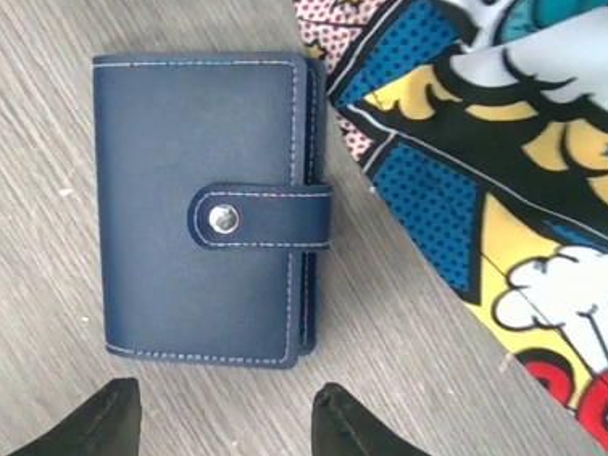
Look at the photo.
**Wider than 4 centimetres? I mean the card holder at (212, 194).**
Yes

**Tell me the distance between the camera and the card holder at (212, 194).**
23 centimetres

